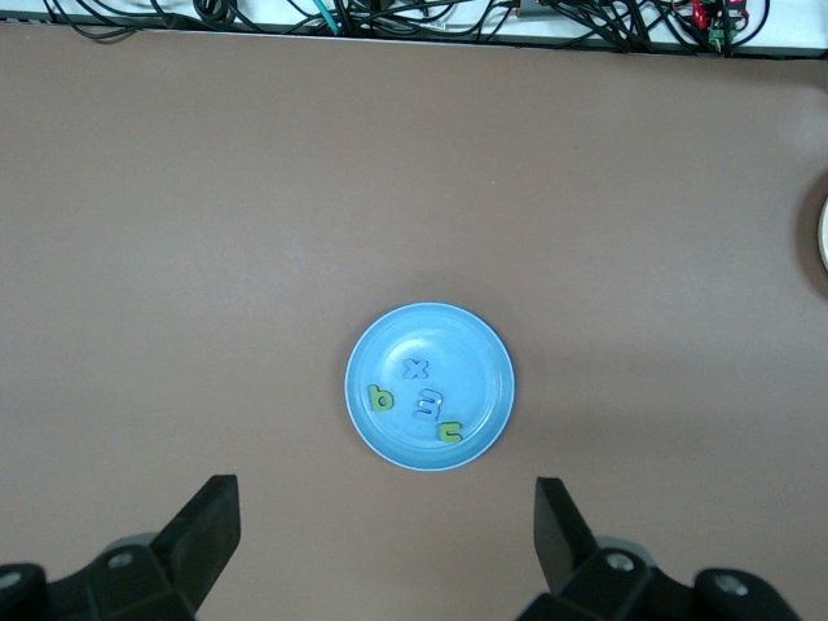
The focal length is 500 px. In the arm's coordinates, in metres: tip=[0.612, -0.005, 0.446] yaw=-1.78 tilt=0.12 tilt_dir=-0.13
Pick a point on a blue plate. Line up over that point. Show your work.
Blue plate: pixel (430, 375)
Going straight down, the gripper lands at: (414, 377)
Error right in the image ≈ 0.019 m
Error up in the image ≈ 0.002 m
Image right, in the arm's axes = (cos(yaw), sin(yaw)) = (cos(-1.78), sin(-1.78)) = (-0.208, -0.978)
Image up, in the arm's axes = (-sin(yaw), cos(yaw)) = (0.978, -0.208)
Move = error right * image right + error up * image up = 0.019 * (-0.208, -0.978) + 0.002 * (0.978, -0.208) = (-0.002, -0.019) m
Goal = tip + move = (0.612, -0.005) + (-0.002, -0.019) = (0.610, -0.024) m
Length of the move = sqrt((-0.002)^2 + (-0.019)^2) = 0.019 m
Lined up to begin with (within 0.02 m)? 0.019 < 0.02, so yes
